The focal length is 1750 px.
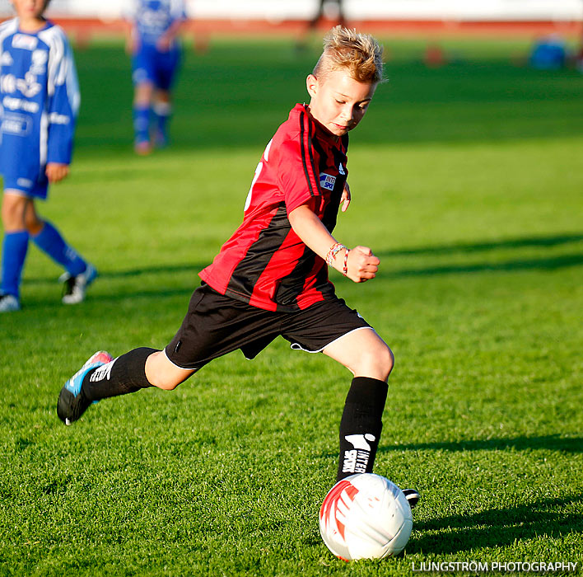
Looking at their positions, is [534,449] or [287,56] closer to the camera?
[534,449]

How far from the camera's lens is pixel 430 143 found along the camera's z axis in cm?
3350

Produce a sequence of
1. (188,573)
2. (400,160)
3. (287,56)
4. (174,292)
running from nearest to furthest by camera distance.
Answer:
(188,573) → (174,292) → (400,160) → (287,56)

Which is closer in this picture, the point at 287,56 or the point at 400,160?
the point at 400,160

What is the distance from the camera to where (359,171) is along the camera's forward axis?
2706 centimetres

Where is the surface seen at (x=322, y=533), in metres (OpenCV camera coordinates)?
(0.11, 0.84, 6.02)

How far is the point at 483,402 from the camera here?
9.51 metres

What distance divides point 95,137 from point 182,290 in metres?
19.4

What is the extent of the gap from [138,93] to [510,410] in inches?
827

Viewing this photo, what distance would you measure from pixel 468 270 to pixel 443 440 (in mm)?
7759

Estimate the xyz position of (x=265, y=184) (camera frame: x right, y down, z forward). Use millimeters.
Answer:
(-100, -400, 6727)

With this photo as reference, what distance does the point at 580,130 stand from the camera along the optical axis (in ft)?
123

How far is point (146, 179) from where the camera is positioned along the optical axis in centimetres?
2494

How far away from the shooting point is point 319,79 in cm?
658

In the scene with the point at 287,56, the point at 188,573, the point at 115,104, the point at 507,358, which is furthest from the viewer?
the point at 287,56

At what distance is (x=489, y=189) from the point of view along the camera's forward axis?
24.8 meters

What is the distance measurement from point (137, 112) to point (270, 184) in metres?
23.3

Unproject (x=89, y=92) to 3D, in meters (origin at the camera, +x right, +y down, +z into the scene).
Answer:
(-5.33, -5.15, 46.12)

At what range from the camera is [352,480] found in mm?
6047

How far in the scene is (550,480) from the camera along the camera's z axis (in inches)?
295

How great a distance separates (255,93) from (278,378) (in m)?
37.8

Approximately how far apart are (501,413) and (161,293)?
5092mm

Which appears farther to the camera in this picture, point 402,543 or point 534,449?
point 534,449
